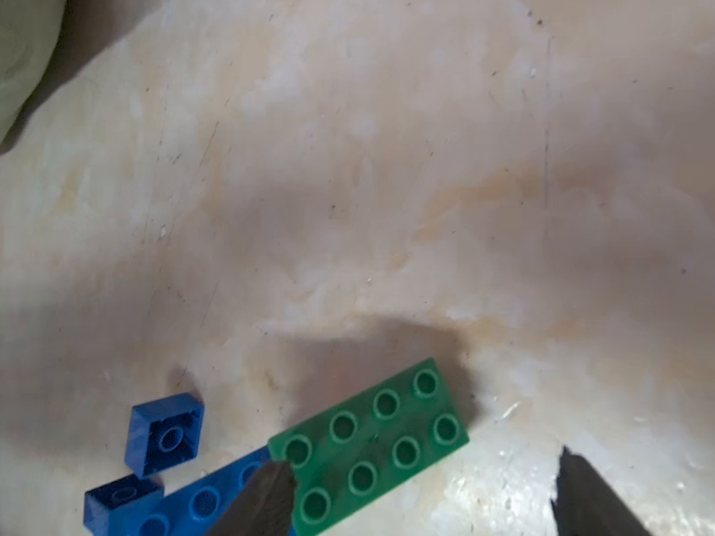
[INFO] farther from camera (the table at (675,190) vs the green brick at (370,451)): green brick
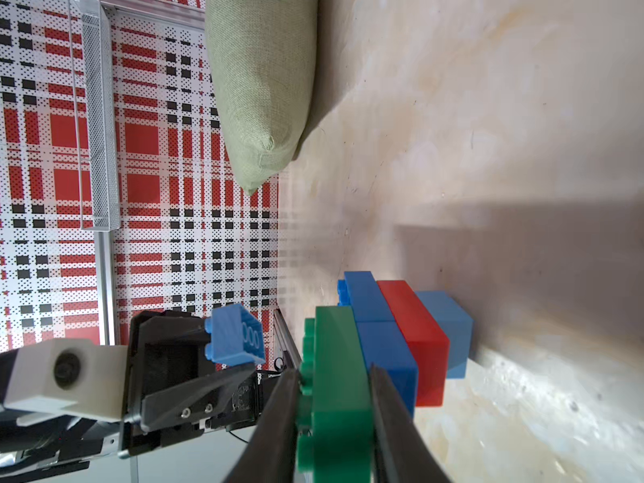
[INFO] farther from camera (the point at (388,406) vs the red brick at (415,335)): red brick at (415,335)
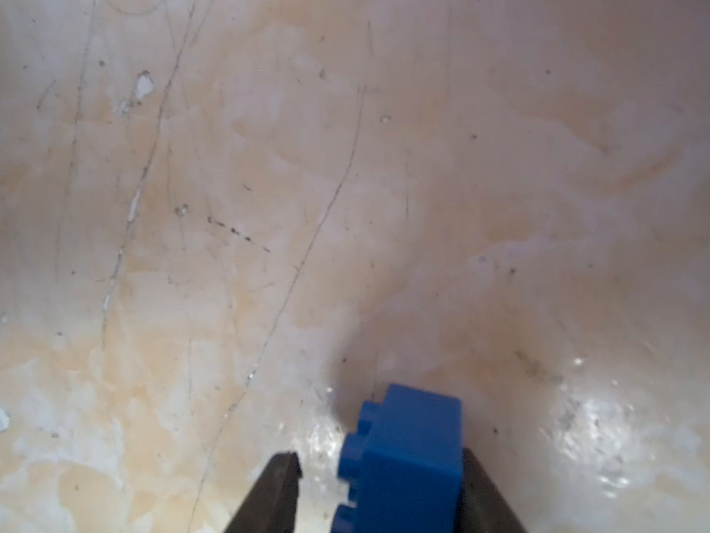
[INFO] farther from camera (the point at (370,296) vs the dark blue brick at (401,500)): point at (370,296)
